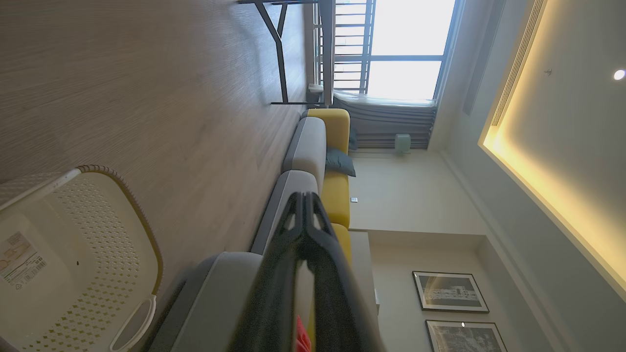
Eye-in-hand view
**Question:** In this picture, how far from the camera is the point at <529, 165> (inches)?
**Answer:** 80.4 in.

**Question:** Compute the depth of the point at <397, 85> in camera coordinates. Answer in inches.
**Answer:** 136.5 in.

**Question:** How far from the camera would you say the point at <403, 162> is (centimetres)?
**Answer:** 350.9 cm.

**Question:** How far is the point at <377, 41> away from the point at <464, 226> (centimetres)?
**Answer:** 250.7 cm.

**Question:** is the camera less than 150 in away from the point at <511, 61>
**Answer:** Yes.

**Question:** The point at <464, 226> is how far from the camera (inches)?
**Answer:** 96.0 in.

